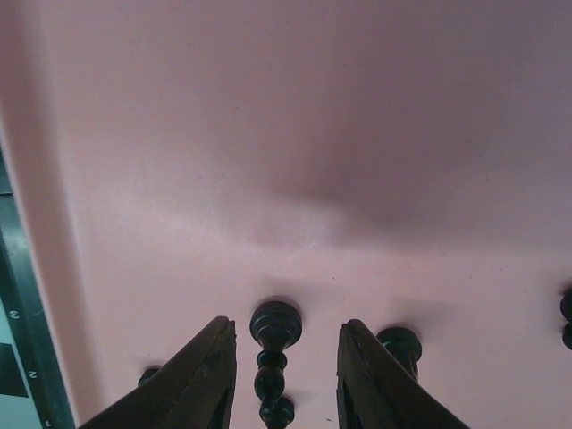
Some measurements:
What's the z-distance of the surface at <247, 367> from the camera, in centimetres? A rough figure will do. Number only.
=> 15
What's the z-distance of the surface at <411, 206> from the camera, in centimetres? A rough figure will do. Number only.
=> 11
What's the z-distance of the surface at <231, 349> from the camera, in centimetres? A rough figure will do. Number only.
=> 9
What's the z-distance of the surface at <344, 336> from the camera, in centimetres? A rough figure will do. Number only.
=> 8
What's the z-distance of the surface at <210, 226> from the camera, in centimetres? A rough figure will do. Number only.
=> 12
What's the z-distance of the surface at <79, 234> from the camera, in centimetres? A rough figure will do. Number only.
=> 12
